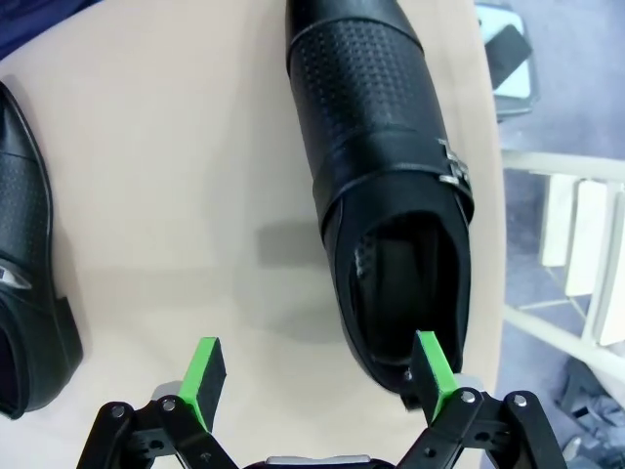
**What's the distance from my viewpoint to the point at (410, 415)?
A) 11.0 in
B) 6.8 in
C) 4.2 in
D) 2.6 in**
A

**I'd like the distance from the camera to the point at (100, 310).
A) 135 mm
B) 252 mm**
B

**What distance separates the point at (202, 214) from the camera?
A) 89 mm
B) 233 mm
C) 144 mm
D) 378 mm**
B

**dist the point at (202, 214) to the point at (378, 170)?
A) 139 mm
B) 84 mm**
A

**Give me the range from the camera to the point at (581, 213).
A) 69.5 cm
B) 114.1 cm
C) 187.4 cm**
A

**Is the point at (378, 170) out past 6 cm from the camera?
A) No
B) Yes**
B

